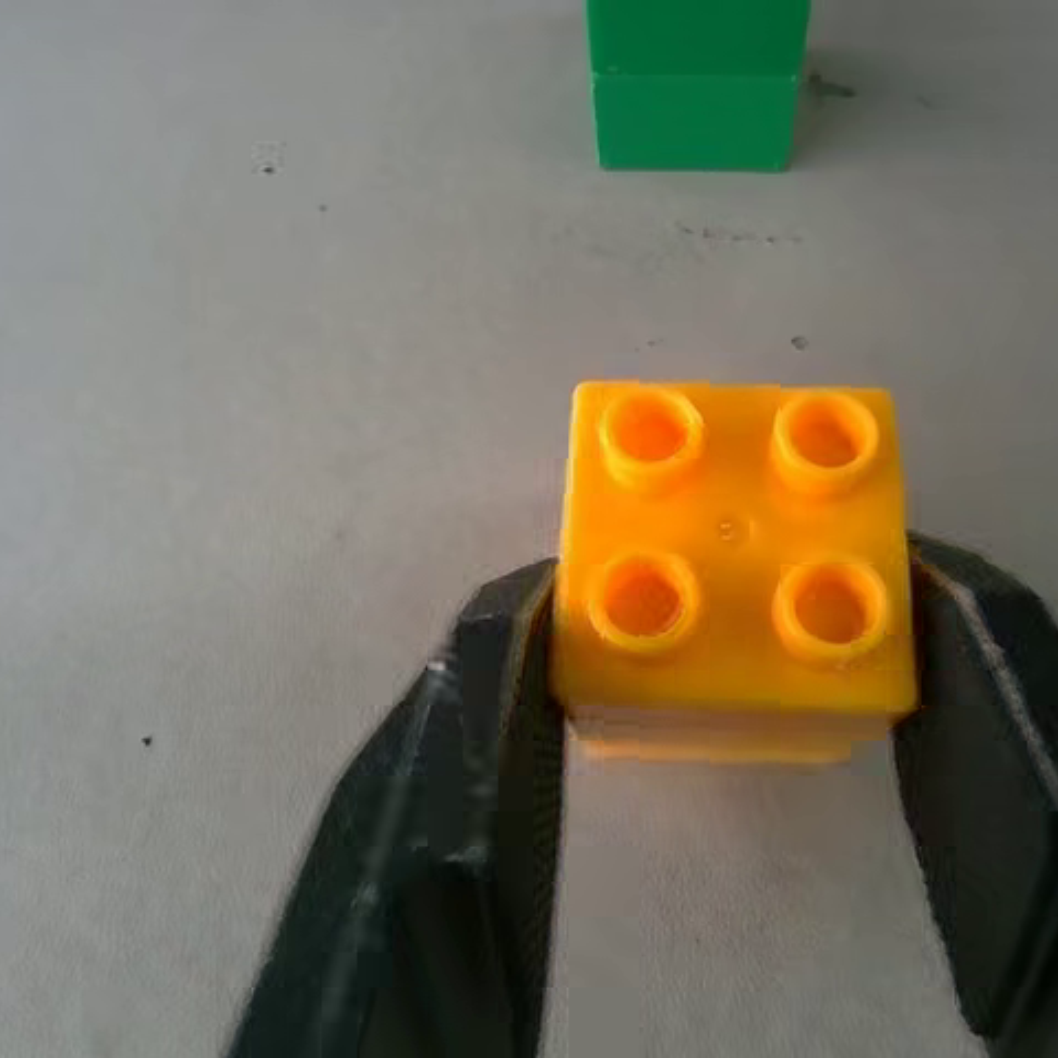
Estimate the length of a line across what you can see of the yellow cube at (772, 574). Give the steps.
True span ≈ 3.4 cm
Endpoints: (558, 568), (909, 578)
Span in pixels = sqrt((909 - 558)^2 + (578 - 568)^2) = 351 px
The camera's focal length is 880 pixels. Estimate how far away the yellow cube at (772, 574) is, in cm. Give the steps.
Distance from the camera = focal length * true span / span in pixels = 880 * 3.4 / 351 = 8.5 cm
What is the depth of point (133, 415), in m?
0.139
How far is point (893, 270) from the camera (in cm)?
14.6
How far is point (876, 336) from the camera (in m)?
0.140
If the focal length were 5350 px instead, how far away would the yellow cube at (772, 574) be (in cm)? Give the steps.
Distance from the camera = focal length * true span / span in pixels = 5350 * 3.4 / 351 = 51.8 cm
